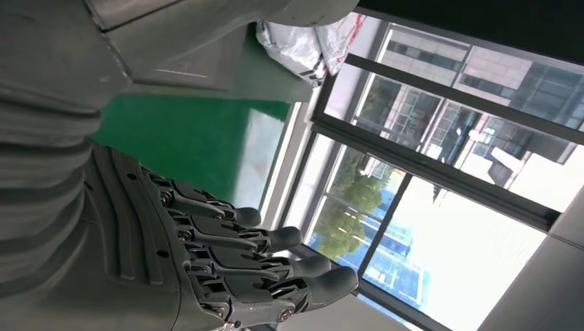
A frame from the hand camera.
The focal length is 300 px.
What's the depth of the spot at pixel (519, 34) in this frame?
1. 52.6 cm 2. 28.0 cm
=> 2.
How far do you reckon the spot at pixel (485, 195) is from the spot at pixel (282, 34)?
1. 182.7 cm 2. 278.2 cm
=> 2.
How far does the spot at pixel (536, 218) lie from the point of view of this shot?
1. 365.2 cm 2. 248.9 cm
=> 2.
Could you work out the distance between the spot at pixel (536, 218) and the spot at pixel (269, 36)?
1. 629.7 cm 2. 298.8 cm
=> 2.
